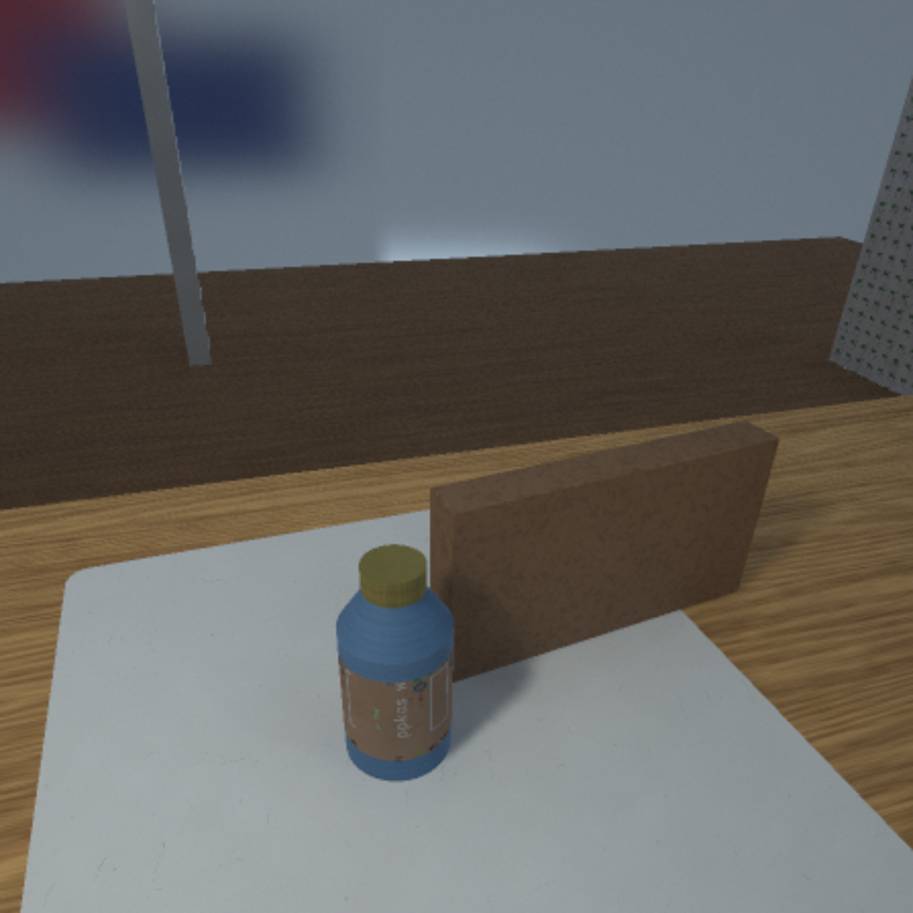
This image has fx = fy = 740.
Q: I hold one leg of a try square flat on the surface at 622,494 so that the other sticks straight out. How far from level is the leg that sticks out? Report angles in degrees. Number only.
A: 0
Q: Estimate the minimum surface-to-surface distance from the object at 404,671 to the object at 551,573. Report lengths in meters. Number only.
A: 0.020
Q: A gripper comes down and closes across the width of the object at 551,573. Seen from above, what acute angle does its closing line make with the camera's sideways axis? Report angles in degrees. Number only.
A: 64
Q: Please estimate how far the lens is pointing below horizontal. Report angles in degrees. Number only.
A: 27
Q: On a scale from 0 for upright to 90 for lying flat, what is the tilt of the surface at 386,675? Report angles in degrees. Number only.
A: 0
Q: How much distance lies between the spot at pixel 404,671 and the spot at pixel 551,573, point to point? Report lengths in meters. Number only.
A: 0.119
